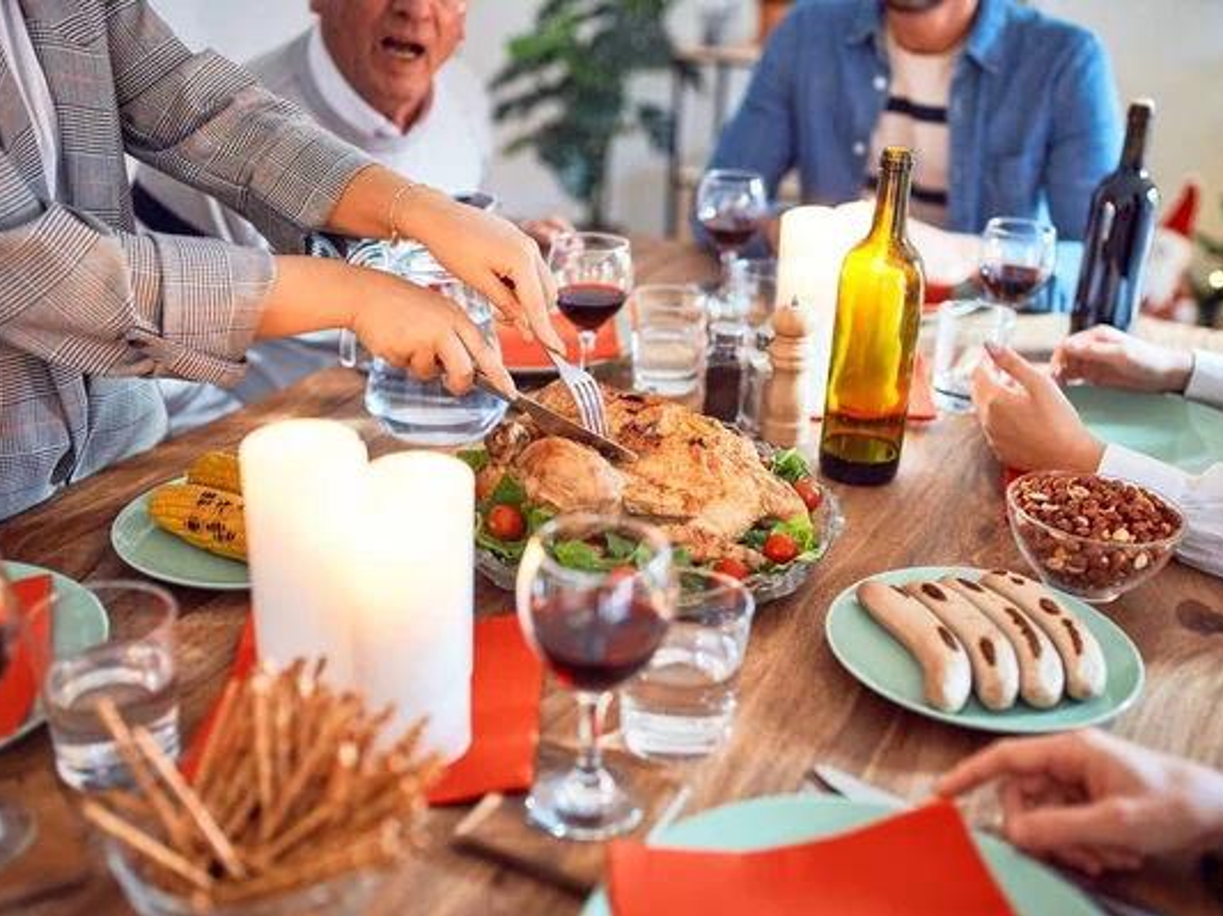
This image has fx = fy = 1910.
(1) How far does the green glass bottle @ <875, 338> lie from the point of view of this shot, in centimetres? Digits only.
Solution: 173.9
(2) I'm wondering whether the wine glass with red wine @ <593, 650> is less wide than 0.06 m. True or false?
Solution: false
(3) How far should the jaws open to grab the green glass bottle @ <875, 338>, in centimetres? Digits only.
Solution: 7.6
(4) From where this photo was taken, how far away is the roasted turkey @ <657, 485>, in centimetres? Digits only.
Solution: 156.0
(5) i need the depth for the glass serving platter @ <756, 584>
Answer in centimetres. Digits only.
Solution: 148.2
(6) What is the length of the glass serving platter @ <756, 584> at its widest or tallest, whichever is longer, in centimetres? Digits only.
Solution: 28.3
